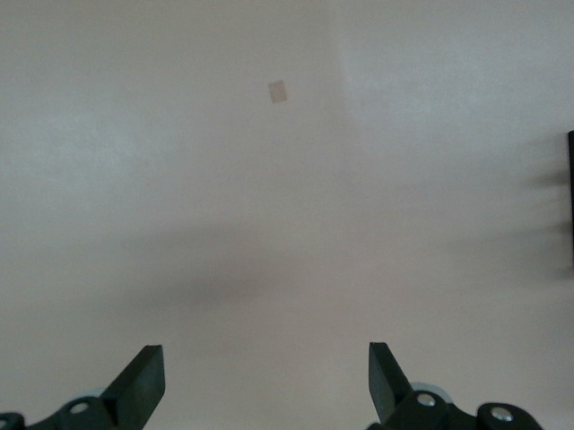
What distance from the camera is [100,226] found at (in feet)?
1.88

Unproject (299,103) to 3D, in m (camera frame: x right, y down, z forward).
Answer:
(0.014, -0.173, 0.520)

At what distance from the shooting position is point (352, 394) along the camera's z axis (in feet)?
1.98

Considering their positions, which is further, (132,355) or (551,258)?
(132,355)

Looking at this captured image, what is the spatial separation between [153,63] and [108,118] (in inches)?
4.41

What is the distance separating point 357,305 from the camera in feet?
1.88

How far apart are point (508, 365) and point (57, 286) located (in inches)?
30.65

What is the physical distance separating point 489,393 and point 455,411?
611 mm

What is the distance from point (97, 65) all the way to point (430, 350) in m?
0.70

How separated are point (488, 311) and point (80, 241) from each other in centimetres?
68.5

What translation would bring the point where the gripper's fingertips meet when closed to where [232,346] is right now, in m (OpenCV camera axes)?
(-0.088, 0.158, 0.434)

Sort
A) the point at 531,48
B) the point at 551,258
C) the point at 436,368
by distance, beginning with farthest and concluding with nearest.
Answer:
1. the point at 436,368
2. the point at 551,258
3. the point at 531,48

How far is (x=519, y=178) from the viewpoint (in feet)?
1.71

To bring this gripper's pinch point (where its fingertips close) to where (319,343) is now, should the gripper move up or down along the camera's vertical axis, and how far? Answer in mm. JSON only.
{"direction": "down", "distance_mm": 149}

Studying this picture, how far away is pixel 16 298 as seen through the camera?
606 mm

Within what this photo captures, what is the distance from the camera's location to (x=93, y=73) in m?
0.53

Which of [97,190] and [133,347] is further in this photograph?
[133,347]

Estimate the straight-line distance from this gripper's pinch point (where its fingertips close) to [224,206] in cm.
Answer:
41.0

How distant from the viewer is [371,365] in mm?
146

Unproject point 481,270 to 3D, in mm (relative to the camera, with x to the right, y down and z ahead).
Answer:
(305, 83, 550)

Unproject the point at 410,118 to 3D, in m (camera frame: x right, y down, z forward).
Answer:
(0.179, -0.149, 0.515)

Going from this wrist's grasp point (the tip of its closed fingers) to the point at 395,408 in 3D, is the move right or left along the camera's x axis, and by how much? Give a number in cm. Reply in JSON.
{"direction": "right", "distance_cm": 4.4}

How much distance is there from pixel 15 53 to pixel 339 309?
0.65 meters

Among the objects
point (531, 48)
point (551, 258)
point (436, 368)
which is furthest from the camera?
point (436, 368)

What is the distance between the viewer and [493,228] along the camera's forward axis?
0.54 metres

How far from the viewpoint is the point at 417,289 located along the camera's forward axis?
562 millimetres

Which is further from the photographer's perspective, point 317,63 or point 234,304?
point 234,304
